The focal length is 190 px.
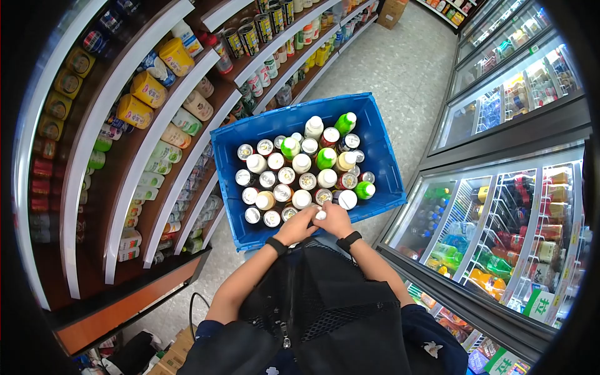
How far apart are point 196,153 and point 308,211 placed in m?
0.461

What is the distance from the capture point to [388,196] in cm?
65.7

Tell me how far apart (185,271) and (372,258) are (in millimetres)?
1162

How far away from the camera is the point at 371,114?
653 millimetres

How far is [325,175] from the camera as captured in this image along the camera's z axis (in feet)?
2.040

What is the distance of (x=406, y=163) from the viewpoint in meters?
1.342

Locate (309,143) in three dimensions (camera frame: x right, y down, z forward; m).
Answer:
(0.017, -0.137, 0.663)

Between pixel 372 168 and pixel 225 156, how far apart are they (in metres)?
0.575

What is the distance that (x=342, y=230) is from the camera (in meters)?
0.470

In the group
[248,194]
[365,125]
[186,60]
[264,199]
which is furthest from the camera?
[365,125]

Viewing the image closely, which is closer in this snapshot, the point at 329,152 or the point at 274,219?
the point at 329,152

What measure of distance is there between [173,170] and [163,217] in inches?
7.61

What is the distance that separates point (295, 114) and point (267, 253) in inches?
20.15

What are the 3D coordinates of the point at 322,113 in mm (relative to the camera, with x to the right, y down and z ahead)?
(70, -263, 689)

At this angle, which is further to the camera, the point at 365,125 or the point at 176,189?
the point at 365,125

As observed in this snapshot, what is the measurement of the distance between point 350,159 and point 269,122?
347 millimetres

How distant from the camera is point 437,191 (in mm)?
1011

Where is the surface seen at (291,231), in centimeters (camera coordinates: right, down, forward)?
(-3.2, 12.0, 47.1)

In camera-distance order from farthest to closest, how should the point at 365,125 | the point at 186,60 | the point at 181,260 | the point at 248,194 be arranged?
1. the point at 181,260
2. the point at 365,125
3. the point at 248,194
4. the point at 186,60

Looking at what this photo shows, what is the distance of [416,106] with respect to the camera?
4.504 feet

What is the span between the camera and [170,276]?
32.54 inches

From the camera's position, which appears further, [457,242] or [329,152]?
[457,242]

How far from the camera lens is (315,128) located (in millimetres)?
635
